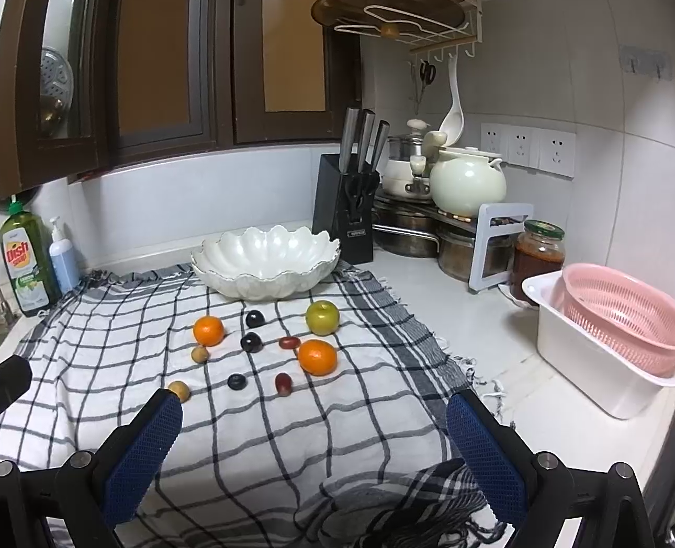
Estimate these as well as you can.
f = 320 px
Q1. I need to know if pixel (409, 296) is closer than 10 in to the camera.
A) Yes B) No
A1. B) No

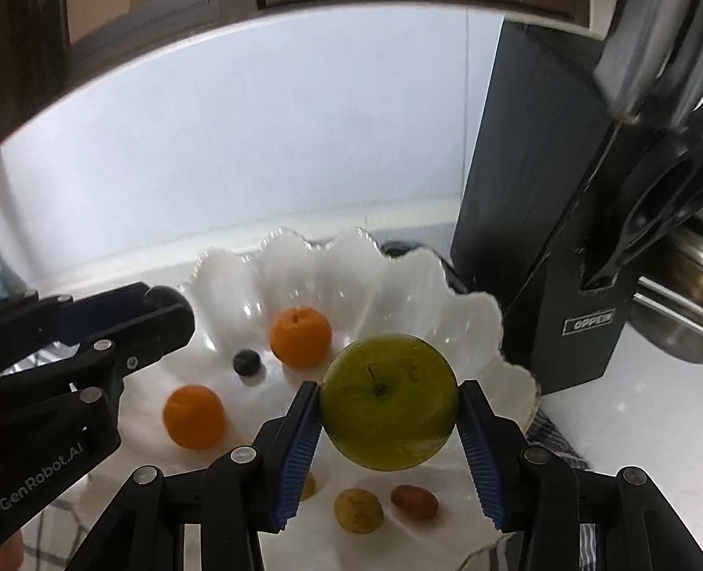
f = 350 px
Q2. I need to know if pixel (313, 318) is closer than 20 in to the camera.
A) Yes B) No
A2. A) Yes

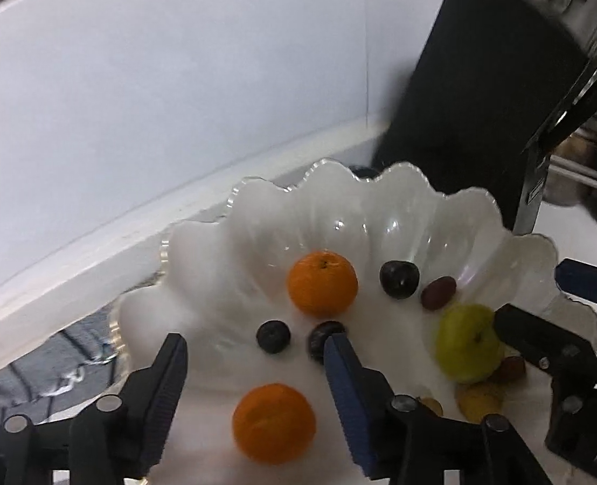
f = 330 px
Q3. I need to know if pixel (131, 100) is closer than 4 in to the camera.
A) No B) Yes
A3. A) No

